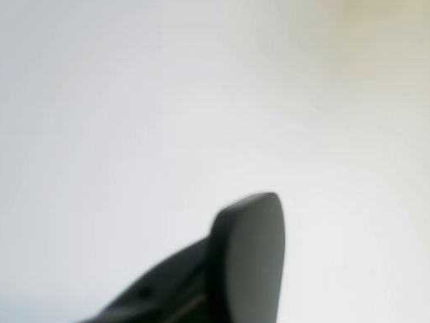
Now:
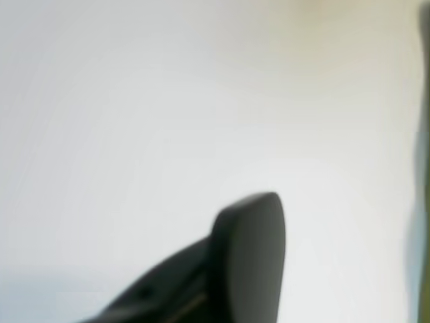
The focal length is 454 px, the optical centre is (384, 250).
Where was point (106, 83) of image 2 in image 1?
[225, 32]
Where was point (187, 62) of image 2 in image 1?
[291, 19]
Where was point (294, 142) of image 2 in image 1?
[377, 86]
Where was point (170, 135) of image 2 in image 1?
[275, 75]
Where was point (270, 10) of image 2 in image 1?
out of view
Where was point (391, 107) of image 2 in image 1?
out of view
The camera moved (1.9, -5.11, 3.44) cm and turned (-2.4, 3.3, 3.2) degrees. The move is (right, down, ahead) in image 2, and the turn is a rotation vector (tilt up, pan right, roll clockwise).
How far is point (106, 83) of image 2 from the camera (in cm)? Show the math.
Same point in image 1: (225, 32)
Lens distortion: small
With the camera's turn undone = (225, 32) rotated by (2.4, -3.3, -3.2) degrees = (178, 13)
Disparity in x = 178 - 106 = 72 px
Pixels from centre = 178 - 384 = -206 px
Depth = (focal length · move right - pixels from centre · move ahead) / disparity = (454 · 1.9 - (-206) · 3.44) / 72 = (862.6 - (-708.64)) / 72 = 1571.24 / 72 = 21.8 cm
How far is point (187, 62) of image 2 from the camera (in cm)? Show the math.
Same point in image 1: (291, 19)
Lens distortion: small
With the camera's turn undone = (291, 19) rotated by (2.4, -3.3, -3.2) degrees = (247, -3)
Disparity in y = -3 - 62 = -65 px
Pixels from centre = -3 - 250 = -253 px
Depth = (focal length · move down - pixels from centre · move ahead) / disparity = (454 · (-5.11) - (-253) · 3.44) / (-65) = (-2319.94 - (-870.32)) / (-65) = -1449.62 / (-65) = 22.3 cm
